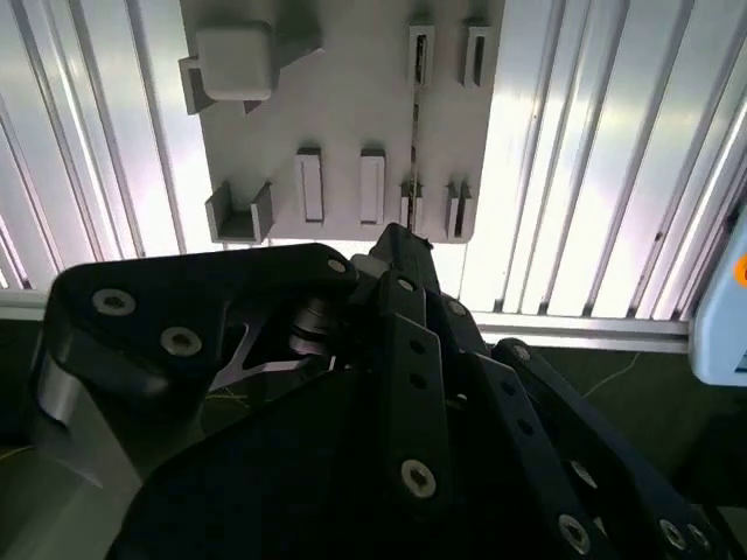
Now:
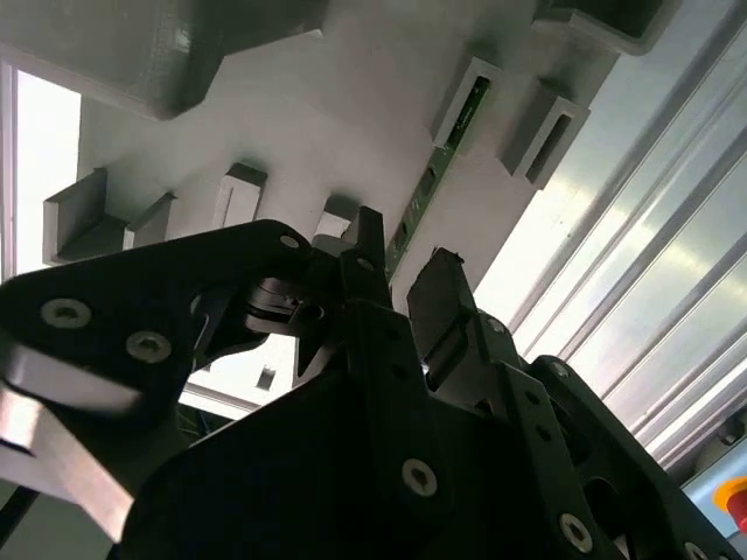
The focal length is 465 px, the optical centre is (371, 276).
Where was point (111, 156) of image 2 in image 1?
[228, 172]
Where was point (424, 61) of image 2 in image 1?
[387, 41]
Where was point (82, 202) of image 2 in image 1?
[221, 202]
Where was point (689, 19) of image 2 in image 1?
out of view
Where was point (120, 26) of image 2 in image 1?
[244, 68]
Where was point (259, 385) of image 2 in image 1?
hidden
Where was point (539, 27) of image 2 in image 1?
out of view
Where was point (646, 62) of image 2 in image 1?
out of view
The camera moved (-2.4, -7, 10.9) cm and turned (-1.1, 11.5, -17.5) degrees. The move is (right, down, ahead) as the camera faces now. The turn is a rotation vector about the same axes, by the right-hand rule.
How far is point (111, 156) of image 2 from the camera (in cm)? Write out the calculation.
In image 1: (228, 172)
Lens distortion: small
Without the rotation = (228, 172) rotated by (1.1, -11.5, 17.5) degrees = (162, 97)
Shift in y = 97 - 156 = -59 px
Pixels from centre = 97 - 276 = -179 px
Depth = (focal length × move down - pixels from centre × move ahead) / shift = (465 × (-7) - (-179) × 10.9) / (-59) = (-3255 - (-1951.1)) / (-59) = -1303.9 / (-59) = 22.1 cm
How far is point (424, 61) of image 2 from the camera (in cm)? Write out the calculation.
In image 1: (387, 41)
Lens distortion: small
Without the rotation = (387, 41) rotated by (1.1, -11.5, 17.5) degrees = (367, 32)
Shift in x = 367 - 424 = -57 px
Pixels from centre = 367 - 371 = -4 px
Depth = (focal length × move right - pixels from centre × move ahead) / shift = (465 × (-2.4) - (-4) × 10.9) / (-57) = (-1116 - (-43.6)) / (-57) = -1072.4 / (-57) = 18.8 cm
